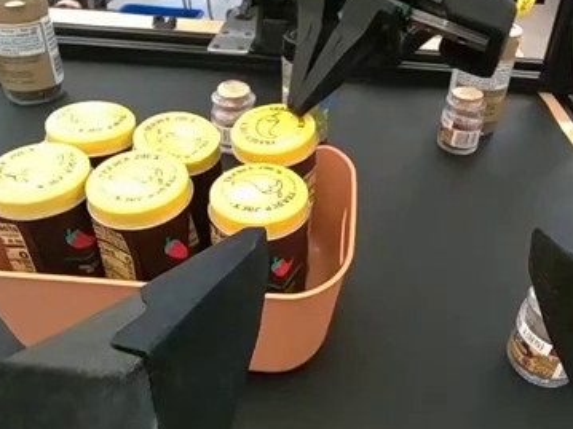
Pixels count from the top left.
| left or right the jar at <34, 179> | left |
| fingertip plane to the jar at <34, 179> | 5.2 in |
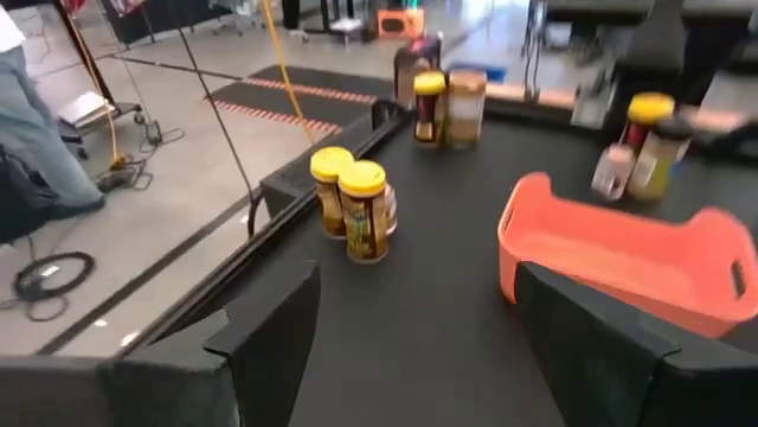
| left or right the yellow-lidded jar at <361, 177> | left |
| fingertip plane to the yellow-lidded jar at <361, 177> | 11.5 in |
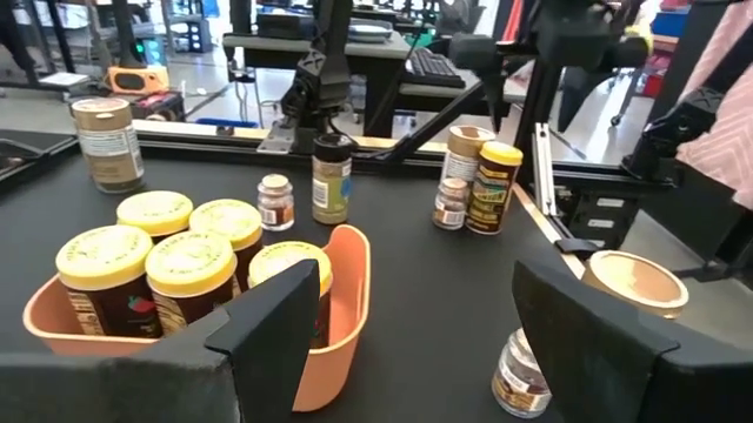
| left or right the yellow-lidded jar at <192, 262> | left |
| fingertip plane to the yellow-lidded jar at <192, 262> | 4.1 in |
